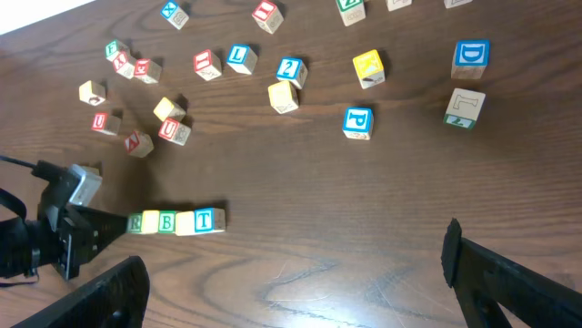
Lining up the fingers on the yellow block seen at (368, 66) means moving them 0.094 m to the right and 0.029 m up.
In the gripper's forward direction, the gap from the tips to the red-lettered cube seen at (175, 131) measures 0.346 m.
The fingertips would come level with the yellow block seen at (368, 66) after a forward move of 0.297 m.
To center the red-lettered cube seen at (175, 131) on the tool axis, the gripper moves 0.171 m to the left and 0.069 m down.
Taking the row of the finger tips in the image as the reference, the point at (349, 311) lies below it.
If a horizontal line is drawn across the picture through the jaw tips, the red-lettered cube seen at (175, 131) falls above it.
